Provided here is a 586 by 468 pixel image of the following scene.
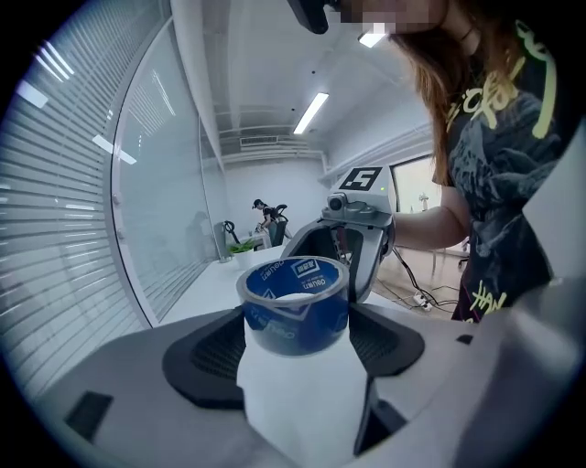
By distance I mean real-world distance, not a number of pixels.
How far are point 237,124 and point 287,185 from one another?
6.444 ft

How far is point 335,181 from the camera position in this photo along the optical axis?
12.298ft

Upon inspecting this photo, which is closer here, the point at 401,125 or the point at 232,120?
the point at 401,125

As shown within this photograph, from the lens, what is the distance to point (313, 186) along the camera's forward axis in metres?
3.984

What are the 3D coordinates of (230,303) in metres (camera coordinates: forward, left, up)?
(0.392, 0.209, -0.223)

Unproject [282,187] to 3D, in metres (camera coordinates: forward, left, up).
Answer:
(3.696, 0.353, 1.280)

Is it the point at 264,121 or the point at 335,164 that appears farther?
the point at 335,164

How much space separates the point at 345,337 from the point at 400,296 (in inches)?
75.88

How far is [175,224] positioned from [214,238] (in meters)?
0.732

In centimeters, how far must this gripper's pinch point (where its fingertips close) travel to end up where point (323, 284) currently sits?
3.3

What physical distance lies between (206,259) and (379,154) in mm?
3228

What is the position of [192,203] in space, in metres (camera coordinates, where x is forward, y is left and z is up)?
(0.882, 0.768, 0.229)

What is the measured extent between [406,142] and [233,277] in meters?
2.951

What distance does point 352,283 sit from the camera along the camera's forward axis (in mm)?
109

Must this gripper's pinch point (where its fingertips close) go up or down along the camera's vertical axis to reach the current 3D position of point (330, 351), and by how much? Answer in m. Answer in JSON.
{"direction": "down", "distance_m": 0.142}

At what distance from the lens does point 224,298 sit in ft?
1.384

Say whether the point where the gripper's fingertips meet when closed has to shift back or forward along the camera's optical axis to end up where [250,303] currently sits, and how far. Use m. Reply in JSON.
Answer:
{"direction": "back", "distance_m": 0.022}

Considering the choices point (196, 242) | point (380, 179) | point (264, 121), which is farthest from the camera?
point (264, 121)

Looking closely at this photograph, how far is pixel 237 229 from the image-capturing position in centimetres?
337.8

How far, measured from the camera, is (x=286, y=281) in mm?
146

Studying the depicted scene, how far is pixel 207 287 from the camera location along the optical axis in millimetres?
529

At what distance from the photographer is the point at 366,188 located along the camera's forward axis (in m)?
0.170

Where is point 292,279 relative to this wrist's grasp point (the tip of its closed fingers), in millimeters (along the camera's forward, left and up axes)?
(37, 11, 3)

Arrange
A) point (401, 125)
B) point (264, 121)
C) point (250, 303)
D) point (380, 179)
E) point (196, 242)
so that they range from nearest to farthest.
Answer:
point (250, 303)
point (380, 179)
point (196, 242)
point (401, 125)
point (264, 121)

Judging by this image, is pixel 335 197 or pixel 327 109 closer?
pixel 335 197

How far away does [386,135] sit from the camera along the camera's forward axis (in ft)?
6.667

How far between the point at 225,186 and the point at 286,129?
2134 millimetres
